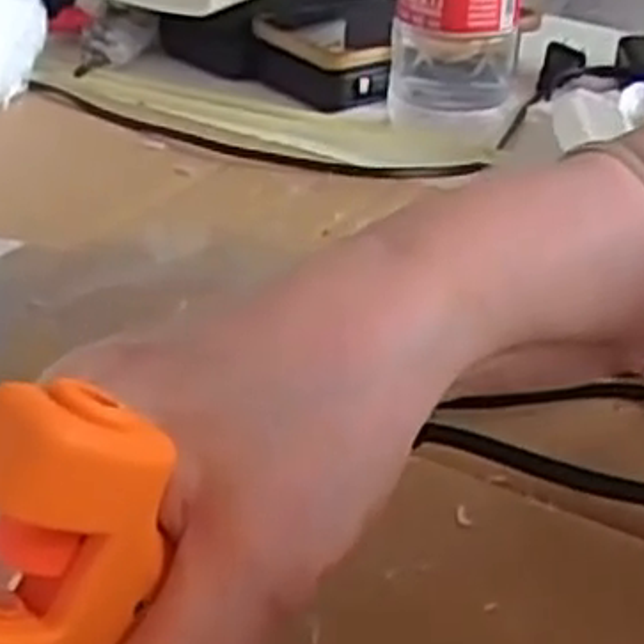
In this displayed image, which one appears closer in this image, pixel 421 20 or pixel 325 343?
pixel 325 343

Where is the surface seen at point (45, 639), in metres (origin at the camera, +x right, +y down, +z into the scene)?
(-0.047, 0.054, 0.209)

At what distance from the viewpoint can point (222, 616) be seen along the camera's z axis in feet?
0.73

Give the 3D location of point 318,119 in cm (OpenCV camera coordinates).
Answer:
(-0.2, -10.9, 65.4)

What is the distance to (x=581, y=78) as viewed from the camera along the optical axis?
713mm

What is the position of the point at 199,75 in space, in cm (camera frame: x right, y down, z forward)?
(-7.1, -14.4, 71.2)

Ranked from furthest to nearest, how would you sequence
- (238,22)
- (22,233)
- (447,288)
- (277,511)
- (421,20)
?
(238,22)
(421,20)
(22,233)
(447,288)
(277,511)

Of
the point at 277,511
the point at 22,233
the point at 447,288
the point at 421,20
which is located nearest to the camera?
the point at 277,511

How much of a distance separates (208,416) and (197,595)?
0.03 m

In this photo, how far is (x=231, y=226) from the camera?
526mm

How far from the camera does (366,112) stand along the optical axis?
66.5 centimetres

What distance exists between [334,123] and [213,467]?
444 millimetres

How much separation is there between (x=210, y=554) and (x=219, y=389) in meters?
0.03

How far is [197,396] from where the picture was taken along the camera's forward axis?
234 mm

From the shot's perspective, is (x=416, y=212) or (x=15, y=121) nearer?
(x=416, y=212)

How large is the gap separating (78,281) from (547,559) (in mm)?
224

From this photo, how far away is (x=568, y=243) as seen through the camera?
273mm

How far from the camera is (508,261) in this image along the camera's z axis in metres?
0.26

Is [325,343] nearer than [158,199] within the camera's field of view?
Yes

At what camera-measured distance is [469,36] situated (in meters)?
0.62

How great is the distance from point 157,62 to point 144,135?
121 millimetres

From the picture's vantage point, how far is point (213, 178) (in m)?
0.57

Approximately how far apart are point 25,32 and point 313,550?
493 mm
